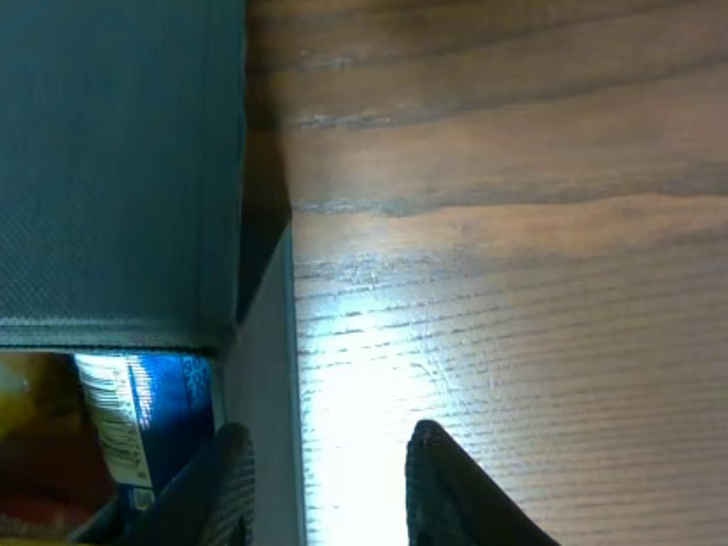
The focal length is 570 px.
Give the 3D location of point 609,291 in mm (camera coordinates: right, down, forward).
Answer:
(73, 5, 176)

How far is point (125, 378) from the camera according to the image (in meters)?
0.123

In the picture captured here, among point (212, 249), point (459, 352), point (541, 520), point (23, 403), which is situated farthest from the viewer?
point (541, 520)

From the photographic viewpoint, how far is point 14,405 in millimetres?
141

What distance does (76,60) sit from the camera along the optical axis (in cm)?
9.2

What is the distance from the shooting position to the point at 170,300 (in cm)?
8.7

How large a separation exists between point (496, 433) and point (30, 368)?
14.2 centimetres

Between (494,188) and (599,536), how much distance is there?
0.437 ft

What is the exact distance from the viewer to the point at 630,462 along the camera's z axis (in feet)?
0.647

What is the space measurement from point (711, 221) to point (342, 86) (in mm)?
112

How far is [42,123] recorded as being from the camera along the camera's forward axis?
0.294ft

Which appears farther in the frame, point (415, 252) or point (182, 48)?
point (415, 252)

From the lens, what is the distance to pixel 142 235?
88 millimetres

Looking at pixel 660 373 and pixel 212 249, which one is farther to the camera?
pixel 660 373

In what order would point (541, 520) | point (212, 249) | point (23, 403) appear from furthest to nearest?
point (541, 520)
point (23, 403)
point (212, 249)

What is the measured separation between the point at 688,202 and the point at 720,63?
0.122ft

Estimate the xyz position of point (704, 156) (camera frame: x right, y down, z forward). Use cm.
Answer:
(9.4, -3.2, 16.2)

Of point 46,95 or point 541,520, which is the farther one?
point 541,520

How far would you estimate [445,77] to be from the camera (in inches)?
6.03

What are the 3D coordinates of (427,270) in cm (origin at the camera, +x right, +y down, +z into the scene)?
(1.9, -0.1, 17.2)

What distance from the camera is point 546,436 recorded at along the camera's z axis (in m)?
0.193

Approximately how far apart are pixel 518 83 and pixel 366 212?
0.054 metres

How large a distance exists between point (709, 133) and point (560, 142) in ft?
0.132
